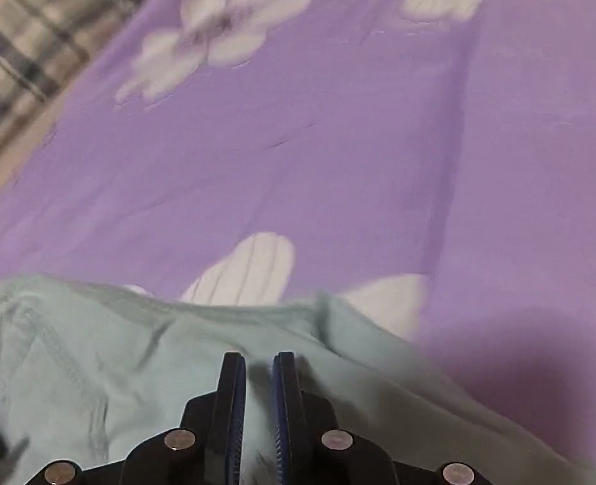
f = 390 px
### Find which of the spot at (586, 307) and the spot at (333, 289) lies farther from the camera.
spot at (333, 289)

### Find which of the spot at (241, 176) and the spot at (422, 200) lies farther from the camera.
spot at (241, 176)

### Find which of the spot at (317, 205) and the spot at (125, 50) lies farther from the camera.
spot at (125, 50)

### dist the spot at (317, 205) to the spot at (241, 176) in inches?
2.6

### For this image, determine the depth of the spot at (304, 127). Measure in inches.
10.3

